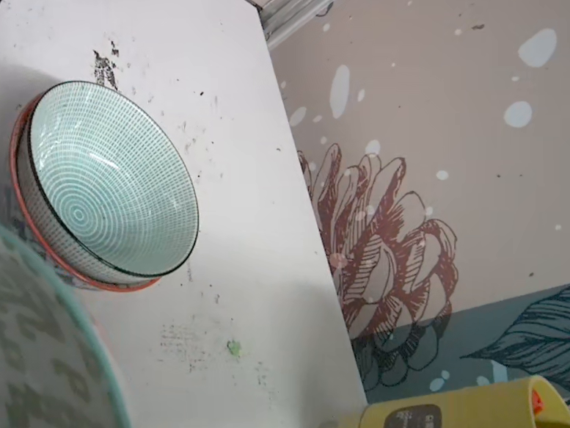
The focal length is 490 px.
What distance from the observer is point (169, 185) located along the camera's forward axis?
0.30 m

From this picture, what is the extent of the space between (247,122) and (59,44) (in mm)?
235

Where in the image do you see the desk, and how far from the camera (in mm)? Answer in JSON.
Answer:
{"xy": [233, 295], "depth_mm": 413}

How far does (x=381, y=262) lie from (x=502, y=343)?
13.2cm

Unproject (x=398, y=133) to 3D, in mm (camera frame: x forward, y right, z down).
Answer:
(632, 120, -87)

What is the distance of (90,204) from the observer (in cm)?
26.8

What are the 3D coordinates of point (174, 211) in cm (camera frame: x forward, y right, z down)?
(29.5, -6.7, -0.1)

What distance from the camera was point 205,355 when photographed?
36.0 centimetres

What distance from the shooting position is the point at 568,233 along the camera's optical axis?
0.53m

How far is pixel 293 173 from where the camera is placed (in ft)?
1.91

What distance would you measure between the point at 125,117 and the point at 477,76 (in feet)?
1.39

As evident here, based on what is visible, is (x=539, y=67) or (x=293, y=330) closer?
(x=293, y=330)

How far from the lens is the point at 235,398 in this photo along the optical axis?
37.1 centimetres

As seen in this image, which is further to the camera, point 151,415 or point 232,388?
point 232,388

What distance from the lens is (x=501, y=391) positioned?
37.3 centimetres

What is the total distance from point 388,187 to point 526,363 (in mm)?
204

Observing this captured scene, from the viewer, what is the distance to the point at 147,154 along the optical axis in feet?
0.99

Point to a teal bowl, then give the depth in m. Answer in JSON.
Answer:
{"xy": [112, 187], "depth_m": 0.285}

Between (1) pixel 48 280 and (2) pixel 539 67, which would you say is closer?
(1) pixel 48 280
